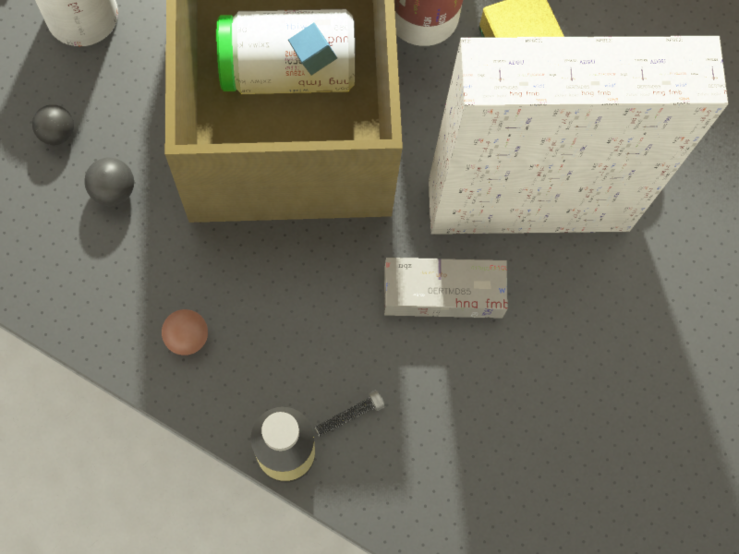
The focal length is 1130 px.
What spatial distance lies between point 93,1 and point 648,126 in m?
0.552

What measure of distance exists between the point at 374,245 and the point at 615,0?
37.8 cm

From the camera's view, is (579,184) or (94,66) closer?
(579,184)

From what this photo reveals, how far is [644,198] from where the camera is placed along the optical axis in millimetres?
1035

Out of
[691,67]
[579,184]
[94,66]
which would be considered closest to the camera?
[691,67]

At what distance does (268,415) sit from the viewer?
952 mm

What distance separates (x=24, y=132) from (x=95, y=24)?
0.130 m

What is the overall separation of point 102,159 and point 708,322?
608 millimetres

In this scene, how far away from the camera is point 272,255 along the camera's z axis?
3.620 ft

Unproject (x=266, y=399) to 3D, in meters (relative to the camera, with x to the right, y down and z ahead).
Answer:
(-0.097, 0.115, 1.062)

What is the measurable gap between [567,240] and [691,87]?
0.295m

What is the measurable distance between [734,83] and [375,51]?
37.6 centimetres

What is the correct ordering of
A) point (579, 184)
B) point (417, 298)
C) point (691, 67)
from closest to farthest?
point (691, 67), point (579, 184), point (417, 298)

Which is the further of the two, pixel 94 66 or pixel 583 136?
pixel 94 66

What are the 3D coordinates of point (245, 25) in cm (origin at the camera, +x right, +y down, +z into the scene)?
(-11.9, -24.2, 108.3)

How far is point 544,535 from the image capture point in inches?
40.72

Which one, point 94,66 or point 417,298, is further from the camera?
point 94,66

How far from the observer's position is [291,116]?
3.752 ft

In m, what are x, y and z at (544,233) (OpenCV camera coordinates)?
(0.174, -0.044, 1.120)

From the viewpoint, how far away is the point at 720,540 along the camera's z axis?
3.406 ft

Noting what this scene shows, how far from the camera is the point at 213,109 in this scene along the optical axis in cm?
114.3

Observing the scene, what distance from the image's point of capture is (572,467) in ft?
3.455

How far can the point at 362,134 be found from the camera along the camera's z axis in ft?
3.743
